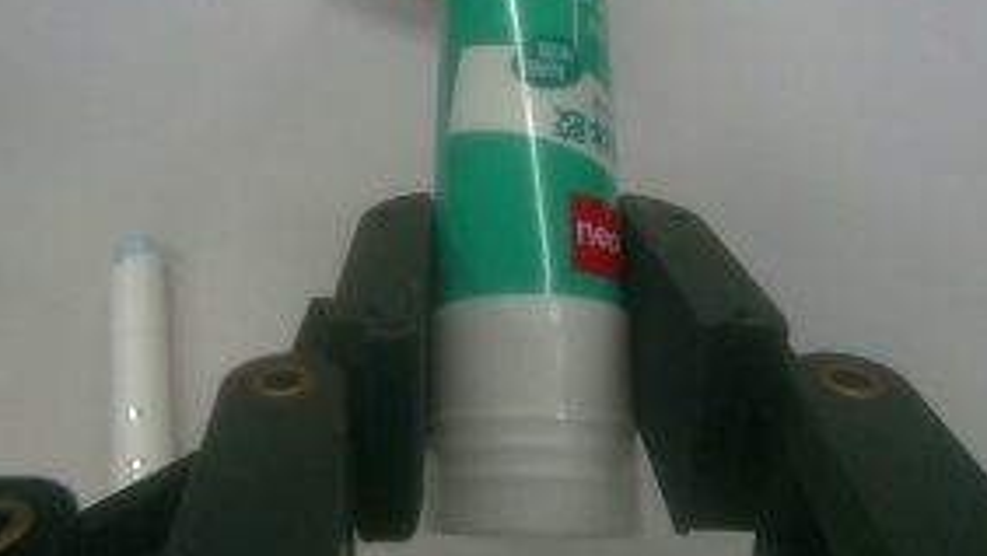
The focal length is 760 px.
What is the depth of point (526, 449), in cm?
7.3
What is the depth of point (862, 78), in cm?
20.5
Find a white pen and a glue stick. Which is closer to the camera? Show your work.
White pen: pixel (141, 316), depth: about 17.5 cm
Glue stick: pixel (533, 407), depth: about 7.4 cm
Depths: 7.4 < 17.5
Answer: glue stick
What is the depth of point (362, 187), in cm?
20.3
